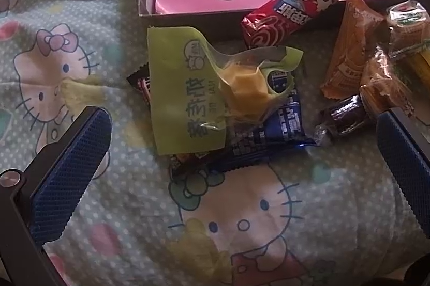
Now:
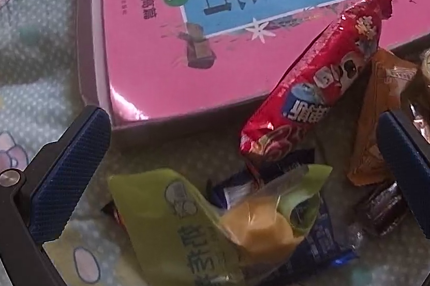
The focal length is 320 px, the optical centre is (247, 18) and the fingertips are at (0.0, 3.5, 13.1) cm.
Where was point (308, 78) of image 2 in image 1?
out of view
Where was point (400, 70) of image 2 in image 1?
[368, 14]
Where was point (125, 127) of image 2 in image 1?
[161, 15]
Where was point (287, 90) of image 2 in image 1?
out of view
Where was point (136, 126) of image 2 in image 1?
[173, 15]
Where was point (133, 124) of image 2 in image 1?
[167, 14]
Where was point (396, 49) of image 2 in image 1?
[367, 0]
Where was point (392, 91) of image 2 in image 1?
[358, 23]
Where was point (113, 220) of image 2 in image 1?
[135, 89]
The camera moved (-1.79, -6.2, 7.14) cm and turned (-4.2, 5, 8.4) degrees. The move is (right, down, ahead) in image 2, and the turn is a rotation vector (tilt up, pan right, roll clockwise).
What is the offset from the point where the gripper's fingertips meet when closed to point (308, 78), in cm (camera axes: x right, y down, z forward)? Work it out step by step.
Match in image 1: out of view, so can't triangulate
Depth by eye ≈ 13.8 cm
Right of the camera = (x - centre x) × depth / focal length = (308 - 247) × 13.8 / 320 = 2.6 cm
Down from the camera = (y - centre y) × depth / focal length = (78 - 18) × 13.8 / 320 = 2.6 cm
Offset = (right, down, depth) - fingertips = (2.6, 2.6, 13.8) - (0.0, 3.5, 13.1) = (2.6, -0.9, 0.7) cm
Between the fingers? maybe
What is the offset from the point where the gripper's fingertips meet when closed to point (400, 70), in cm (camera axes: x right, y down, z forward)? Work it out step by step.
Match in image 1: (368, 14)
Lens distortion: too large to triangulate
Depth by eye ≈ 16.4 cm
Right of the camera ≈ 8.6 cm
Down from the camera ≈ 3.0 cm
Offset = (right, down, depth) - fingertips = (8.6, 3.0, 16.4) - (0.0, 3.5, 13.1) = (8.6, -0.5, 3.3) cm
Between the fingers? no
